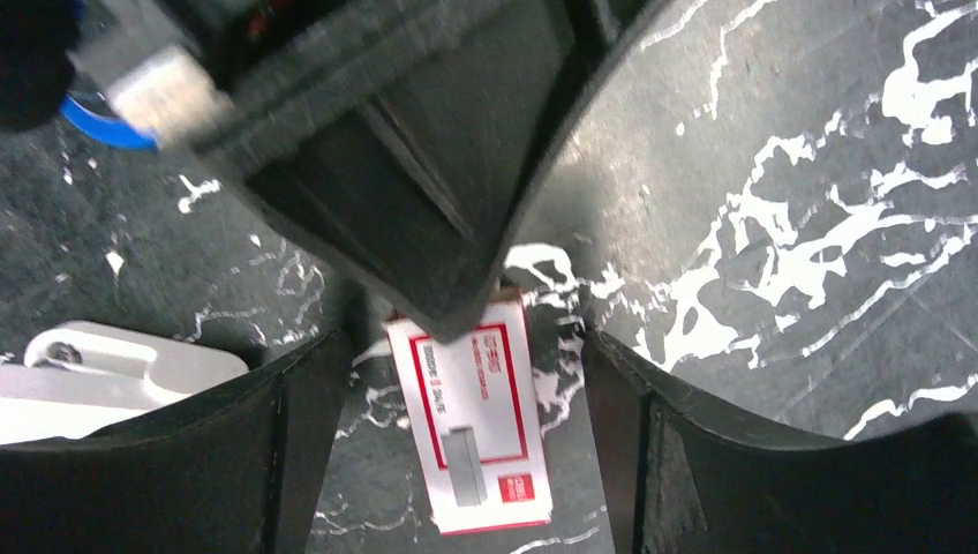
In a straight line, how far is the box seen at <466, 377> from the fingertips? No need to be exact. Around 1 centimetre to the box seen at <466, 377>.
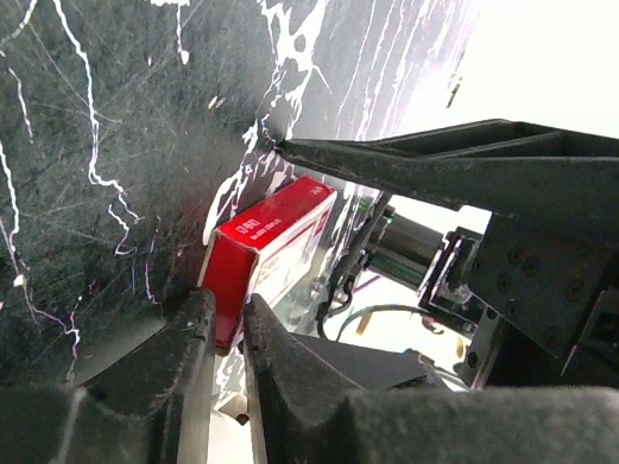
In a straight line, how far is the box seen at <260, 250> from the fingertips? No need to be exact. Around 2 centimetres to the box seen at <260, 250>.
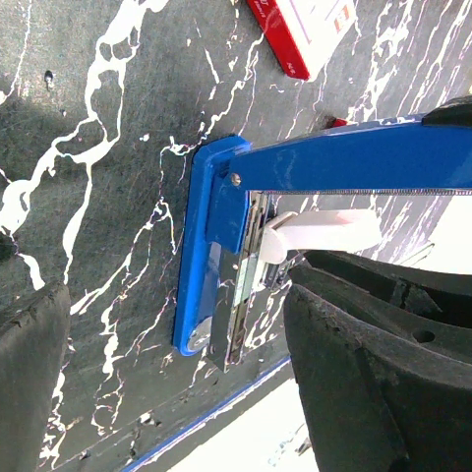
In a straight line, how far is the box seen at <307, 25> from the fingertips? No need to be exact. Around 13 centimetres to the box seen at <307, 25>.
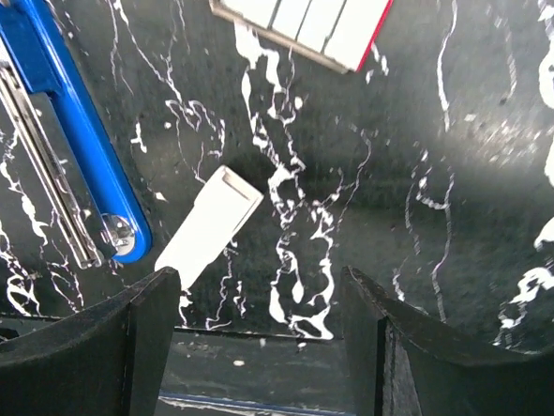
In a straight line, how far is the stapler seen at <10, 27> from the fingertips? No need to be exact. Around 17 centimetres to the stapler seen at <10, 27>.
